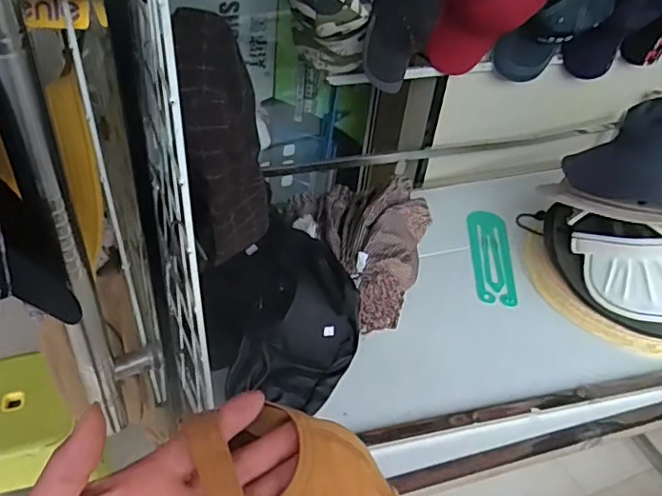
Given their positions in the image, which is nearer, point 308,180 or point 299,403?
point 299,403

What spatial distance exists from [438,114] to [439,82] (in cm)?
8.1

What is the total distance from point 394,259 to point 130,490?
2.409ft

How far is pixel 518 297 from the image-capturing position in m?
1.084

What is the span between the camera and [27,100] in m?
0.357

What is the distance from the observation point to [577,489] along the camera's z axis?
1532 millimetres

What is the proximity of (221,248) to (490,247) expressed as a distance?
0.834 meters

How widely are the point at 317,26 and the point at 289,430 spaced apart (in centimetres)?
70.7

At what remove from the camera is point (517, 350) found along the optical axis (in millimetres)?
993

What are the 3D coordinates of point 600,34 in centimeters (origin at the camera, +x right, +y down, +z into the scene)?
(54.7, -44.0, 119.8)

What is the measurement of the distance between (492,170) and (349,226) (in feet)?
1.597

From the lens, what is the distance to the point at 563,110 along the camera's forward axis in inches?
52.47

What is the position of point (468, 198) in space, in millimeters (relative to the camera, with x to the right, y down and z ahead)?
(299, -112, 1287)

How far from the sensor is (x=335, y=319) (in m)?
0.868

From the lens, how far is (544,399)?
3.003 feet

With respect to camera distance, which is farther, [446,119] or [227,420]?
[446,119]

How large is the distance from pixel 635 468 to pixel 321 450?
150.7 cm

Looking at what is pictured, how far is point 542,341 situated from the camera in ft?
3.308

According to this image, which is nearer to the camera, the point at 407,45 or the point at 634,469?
the point at 407,45

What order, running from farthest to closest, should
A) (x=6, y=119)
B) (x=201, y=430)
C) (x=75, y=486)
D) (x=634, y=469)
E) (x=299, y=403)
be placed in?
(x=634, y=469)
(x=299, y=403)
(x=6, y=119)
(x=201, y=430)
(x=75, y=486)

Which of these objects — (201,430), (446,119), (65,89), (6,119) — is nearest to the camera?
(201,430)

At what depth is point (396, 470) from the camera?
0.811 m

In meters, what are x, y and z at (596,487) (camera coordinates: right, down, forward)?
(0.659, 0.600, 1.526)
